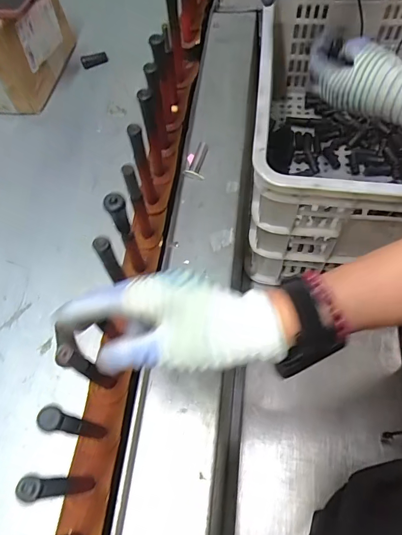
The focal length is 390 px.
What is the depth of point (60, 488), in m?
0.341
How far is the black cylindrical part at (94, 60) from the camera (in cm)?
74.8
